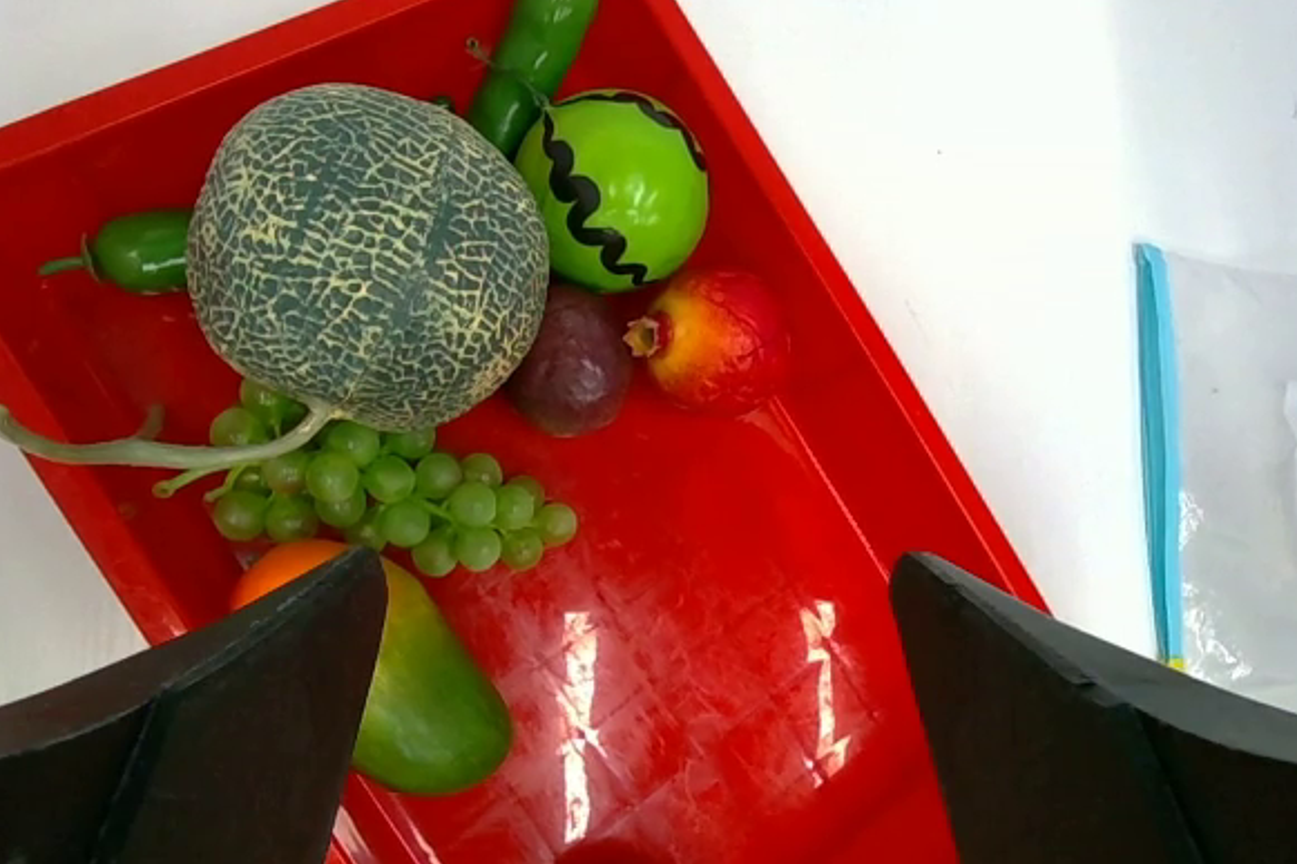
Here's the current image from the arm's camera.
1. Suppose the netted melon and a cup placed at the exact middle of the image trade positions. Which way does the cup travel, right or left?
left
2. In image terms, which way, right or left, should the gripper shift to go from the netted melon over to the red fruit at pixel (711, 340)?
right
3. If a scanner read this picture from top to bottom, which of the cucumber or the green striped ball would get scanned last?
the green striped ball
